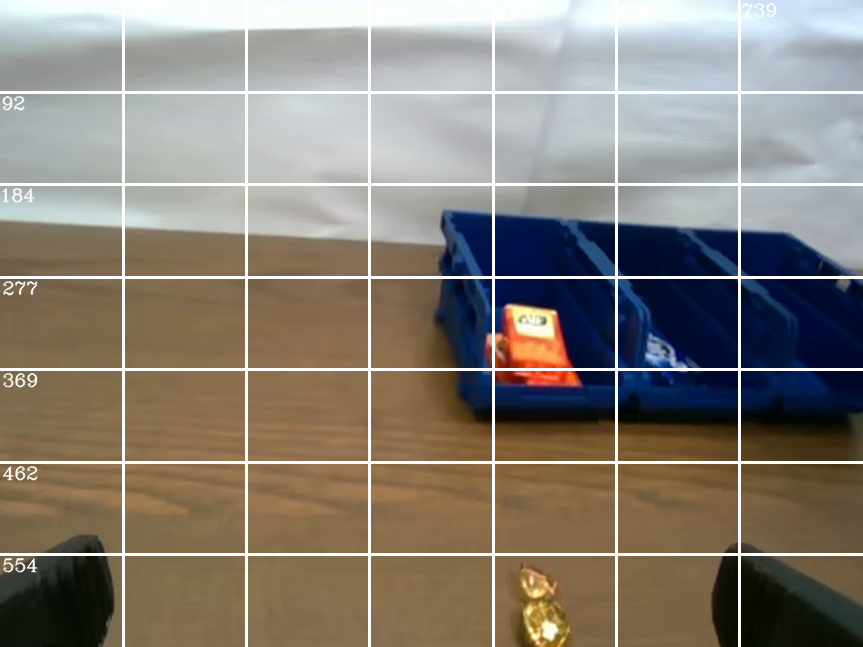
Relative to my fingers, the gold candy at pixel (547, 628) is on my right.
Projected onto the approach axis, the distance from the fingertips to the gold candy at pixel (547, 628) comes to 117 mm.
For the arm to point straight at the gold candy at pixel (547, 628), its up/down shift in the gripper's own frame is 150 mm down.
